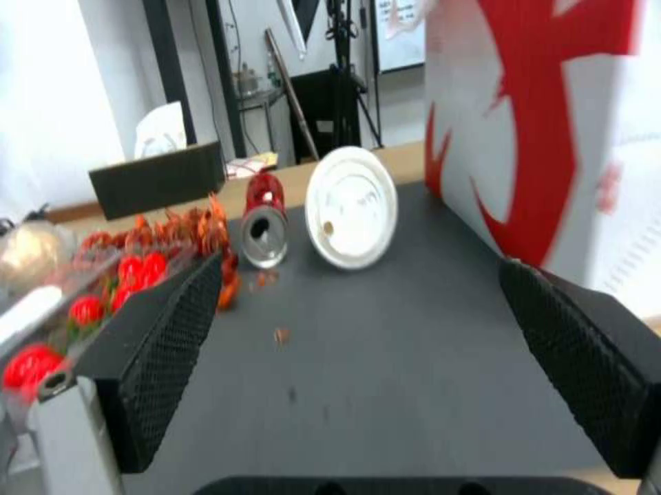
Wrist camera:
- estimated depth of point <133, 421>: 7.1 cm
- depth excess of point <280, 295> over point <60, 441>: 27.2 cm
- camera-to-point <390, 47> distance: 240.8 cm
